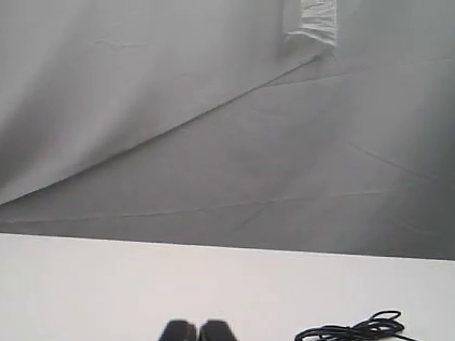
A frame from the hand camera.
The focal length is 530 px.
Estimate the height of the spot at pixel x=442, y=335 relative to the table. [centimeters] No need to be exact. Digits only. 0
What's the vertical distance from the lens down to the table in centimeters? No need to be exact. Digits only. 32
